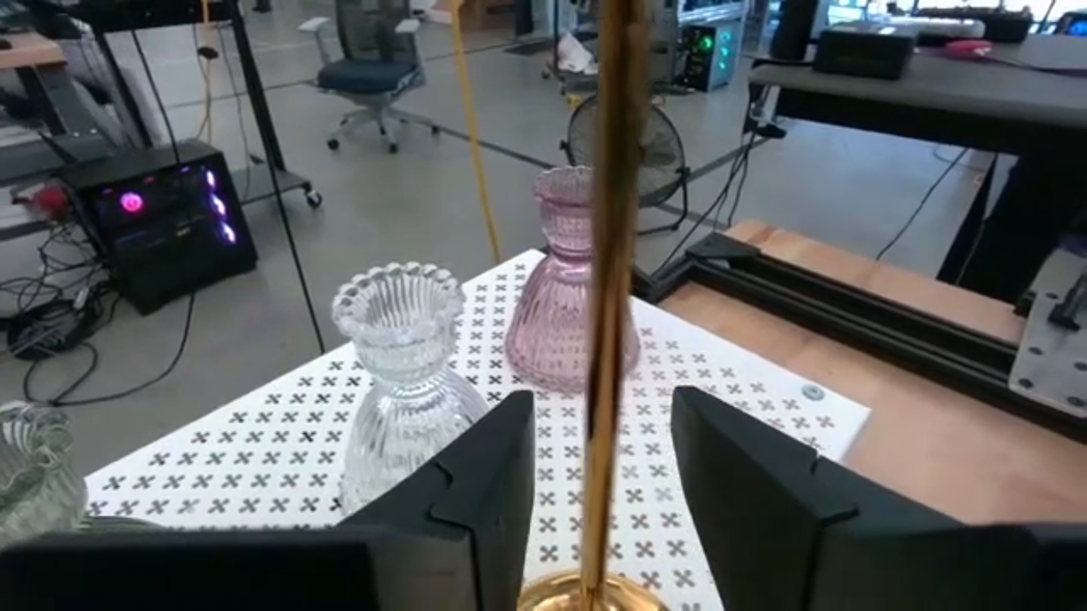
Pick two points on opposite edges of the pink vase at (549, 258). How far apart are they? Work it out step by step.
Actual span ≈ 9.8 cm
Edges: (545, 387), (552, 170)
Apparent span = √((552 − 545)² + (387 − 170)²) = 217 px
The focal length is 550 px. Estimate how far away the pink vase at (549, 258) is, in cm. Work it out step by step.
Distance = focal length × actual span ÷ apparent span = 550 × 9.8 ÷ 217 = 24.8 cm
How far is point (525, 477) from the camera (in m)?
0.088
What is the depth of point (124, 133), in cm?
214.7
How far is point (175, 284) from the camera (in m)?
2.039
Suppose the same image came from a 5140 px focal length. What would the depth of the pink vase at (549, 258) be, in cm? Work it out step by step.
Distance = focal length × actual span ÷ apparent span = 5140 × 9.8 ÷ 217 = 232.1 cm
